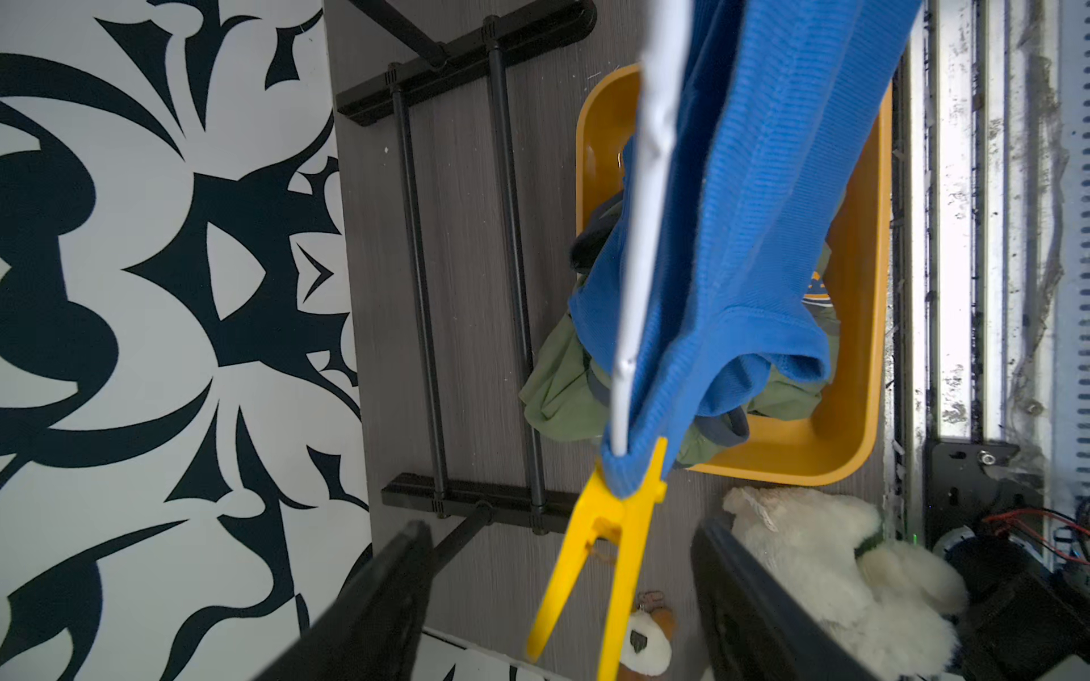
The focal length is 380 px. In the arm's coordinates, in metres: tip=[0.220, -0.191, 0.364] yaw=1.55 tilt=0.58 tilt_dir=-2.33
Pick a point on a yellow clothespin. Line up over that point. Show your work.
Yellow clothespin: pixel (619, 516)
Where the gripper would land: (566, 529)
Offset right in the image ≈ 0.013 m
Offset up in the image ≈ 0.004 m
Image right, in the arm's axes = (cos(yaw), sin(yaw)) = (cos(1.55), sin(1.55)) = (0.021, 1.000)
Image up, in the arm's axes = (-sin(yaw), cos(yaw)) = (-1.000, 0.021)
Move = offset right · image right + offset up · image up = 0.013 · (0.021, 1.000) + 0.004 · (-1.000, 0.021) = (-0.004, 0.013) m
Target = tip + move = (0.220, -0.191) + (-0.004, 0.013) = (0.216, -0.178) m
Distance to move = √((-0.004)² + 0.013²) = 0.014 m
Lined up to begin with (within 0.02 m)? 0.014 < 0.02, so yes
